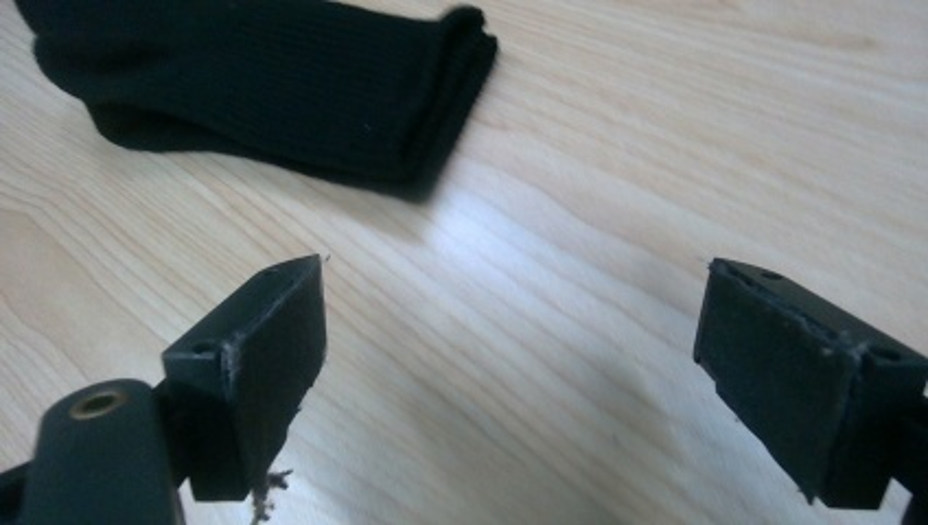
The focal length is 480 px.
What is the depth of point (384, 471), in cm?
11.6
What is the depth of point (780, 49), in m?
0.17
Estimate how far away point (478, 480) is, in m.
0.11
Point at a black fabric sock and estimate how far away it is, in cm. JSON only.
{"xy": [327, 88], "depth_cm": 16.2}
